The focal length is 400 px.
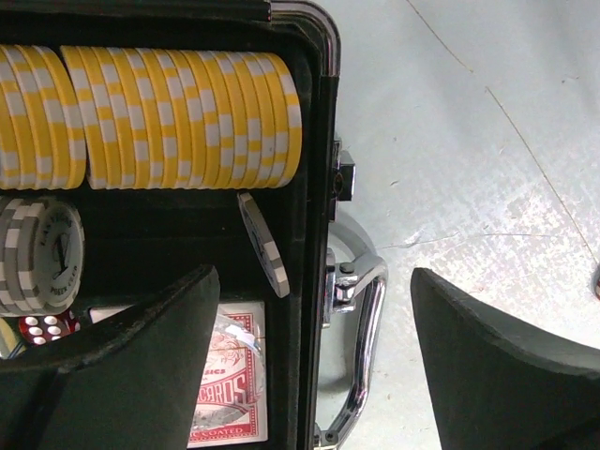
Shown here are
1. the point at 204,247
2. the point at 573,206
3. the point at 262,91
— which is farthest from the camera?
the point at 573,206

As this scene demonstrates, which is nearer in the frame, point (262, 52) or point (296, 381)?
point (262, 52)

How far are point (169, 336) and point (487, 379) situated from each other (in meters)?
0.076

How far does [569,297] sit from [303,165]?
184mm

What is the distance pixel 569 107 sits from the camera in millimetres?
159

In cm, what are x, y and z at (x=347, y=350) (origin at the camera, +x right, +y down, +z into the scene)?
(2.5, 6.6, 21.3)

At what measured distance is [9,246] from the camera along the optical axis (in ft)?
0.388

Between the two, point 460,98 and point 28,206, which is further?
point 460,98

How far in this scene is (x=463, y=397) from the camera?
97mm

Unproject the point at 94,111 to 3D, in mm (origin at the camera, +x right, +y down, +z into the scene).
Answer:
(-51, -29, 103)

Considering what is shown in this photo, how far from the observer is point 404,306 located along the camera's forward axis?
203mm

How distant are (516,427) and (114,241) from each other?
14.4 centimetres

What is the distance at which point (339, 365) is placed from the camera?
0.217m

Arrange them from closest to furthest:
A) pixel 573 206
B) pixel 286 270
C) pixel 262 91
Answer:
pixel 262 91 → pixel 286 270 → pixel 573 206

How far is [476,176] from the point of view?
0.559 ft

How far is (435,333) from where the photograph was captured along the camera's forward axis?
0.394 feet

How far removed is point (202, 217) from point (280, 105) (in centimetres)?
6.7

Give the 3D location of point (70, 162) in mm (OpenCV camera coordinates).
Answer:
(-62, -17, 111)

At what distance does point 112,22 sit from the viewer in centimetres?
10.3

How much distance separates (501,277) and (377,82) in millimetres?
120

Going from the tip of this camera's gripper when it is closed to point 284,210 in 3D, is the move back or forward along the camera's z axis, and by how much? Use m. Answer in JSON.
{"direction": "back", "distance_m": 0.022}

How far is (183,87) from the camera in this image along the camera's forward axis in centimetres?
10.4

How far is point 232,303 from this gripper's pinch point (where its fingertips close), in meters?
0.034

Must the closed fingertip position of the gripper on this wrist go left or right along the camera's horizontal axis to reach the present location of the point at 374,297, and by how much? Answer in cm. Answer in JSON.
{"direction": "right", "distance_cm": 3.0}

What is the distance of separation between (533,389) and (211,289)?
4.14 inches

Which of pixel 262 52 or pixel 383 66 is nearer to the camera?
pixel 262 52

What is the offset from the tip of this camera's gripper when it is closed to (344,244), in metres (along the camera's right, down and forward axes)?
(0.016, -0.009, 0.031)
